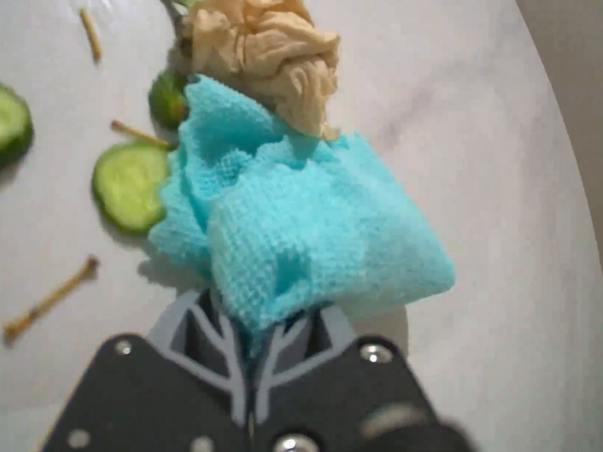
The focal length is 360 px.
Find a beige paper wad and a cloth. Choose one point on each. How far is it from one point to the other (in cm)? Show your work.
Beige paper wad: at (269, 40), depth ≈ 11.1 cm
Cloth: at (298, 225), depth ≈ 9.0 cm
Offset across the image ≈ 5.6 cm
Depth offset = 11.1 − 9.0 = 2.1 cm
Total distance = √(offset across the image² + depth offset²) = √(5.6² + 2.1²) = 6.0 cm
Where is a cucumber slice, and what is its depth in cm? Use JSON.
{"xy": [129, 186], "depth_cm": 10.1}
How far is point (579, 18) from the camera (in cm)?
58.5
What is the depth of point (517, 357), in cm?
21.6
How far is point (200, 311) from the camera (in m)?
0.086
